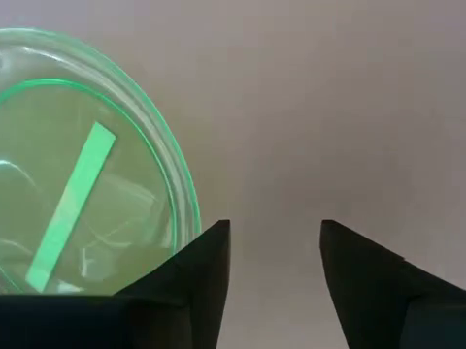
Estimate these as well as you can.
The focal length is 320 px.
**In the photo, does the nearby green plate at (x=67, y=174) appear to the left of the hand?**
yep

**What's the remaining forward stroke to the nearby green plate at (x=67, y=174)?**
0.035 m

